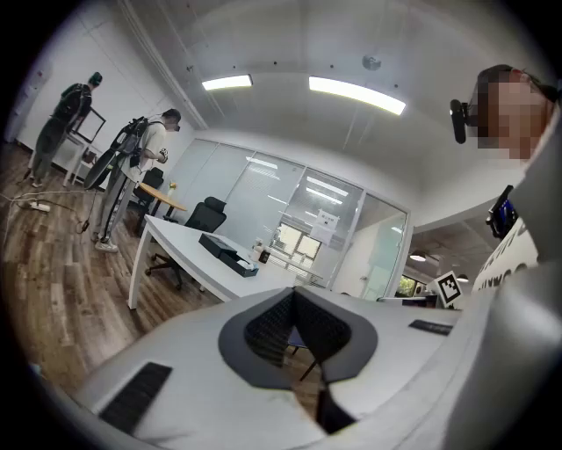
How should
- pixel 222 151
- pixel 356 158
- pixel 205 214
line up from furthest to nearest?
pixel 222 151
pixel 356 158
pixel 205 214

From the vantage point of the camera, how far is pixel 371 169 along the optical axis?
2178mm

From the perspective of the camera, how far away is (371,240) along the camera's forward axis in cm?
197.3

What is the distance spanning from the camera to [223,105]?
2.50 m

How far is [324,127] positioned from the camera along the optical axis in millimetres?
2450

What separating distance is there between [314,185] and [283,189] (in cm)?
55.4

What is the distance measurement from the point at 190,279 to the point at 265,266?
1.23 meters

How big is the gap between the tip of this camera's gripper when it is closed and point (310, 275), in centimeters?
199.5

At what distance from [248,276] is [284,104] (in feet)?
10.68

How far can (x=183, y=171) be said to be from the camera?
8.602ft

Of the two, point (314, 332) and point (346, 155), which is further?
point (346, 155)

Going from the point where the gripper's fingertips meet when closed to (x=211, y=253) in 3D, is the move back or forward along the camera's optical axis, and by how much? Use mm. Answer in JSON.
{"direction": "forward", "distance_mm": 625}

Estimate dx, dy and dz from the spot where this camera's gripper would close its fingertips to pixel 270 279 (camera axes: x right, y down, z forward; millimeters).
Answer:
(-119, 328, 703)

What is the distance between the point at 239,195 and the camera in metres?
2.30

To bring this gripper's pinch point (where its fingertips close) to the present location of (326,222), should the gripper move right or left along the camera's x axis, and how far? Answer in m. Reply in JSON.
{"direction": "right", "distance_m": 0.617}

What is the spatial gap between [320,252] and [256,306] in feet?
6.65

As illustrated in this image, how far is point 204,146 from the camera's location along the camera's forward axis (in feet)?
9.05

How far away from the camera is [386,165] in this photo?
2.15m

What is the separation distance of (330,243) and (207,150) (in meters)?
3.39

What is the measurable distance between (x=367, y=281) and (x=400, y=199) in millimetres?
1622

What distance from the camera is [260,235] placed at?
2.10 m

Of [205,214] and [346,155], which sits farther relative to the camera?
[346,155]

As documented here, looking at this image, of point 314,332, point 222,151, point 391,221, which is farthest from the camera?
point 222,151

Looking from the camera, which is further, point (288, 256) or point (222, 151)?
point (222, 151)

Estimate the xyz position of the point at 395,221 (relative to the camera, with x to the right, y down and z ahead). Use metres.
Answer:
(1.946, 0.012, 1.990)

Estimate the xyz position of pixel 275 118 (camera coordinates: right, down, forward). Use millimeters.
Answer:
(-282, -2449, 2670)

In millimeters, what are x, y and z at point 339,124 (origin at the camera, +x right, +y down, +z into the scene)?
(1077, -2004, 2270)
